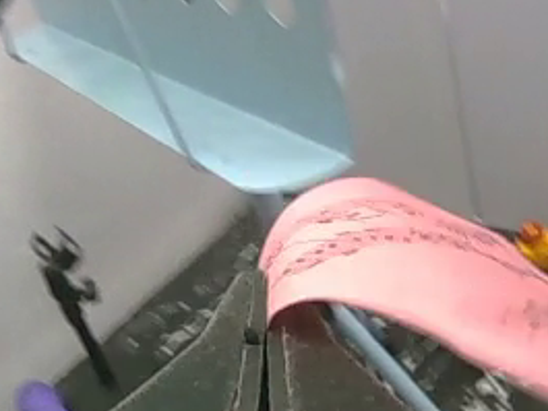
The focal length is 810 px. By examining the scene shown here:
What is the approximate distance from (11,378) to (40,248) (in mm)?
244

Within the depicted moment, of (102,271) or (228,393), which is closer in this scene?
(228,393)

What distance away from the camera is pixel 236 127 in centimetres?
35.9

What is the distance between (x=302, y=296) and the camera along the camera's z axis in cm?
12.8

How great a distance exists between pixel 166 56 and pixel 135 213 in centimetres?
72.8

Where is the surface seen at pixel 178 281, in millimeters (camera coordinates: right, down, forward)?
(-128, 103, 1099)

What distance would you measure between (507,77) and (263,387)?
83.3cm

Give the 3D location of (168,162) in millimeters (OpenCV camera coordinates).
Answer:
(-151, -63, 1161)

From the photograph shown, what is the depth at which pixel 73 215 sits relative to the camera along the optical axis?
1.054 metres

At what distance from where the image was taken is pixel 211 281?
43.41 inches

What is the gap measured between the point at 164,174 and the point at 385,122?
0.332 m

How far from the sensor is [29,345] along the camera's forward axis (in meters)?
1.033

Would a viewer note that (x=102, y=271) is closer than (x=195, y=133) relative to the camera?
No

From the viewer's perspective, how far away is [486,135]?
3.053 ft

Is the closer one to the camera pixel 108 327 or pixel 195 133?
pixel 195 133

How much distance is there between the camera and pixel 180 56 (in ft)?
1.322

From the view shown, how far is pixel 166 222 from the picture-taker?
1.174m
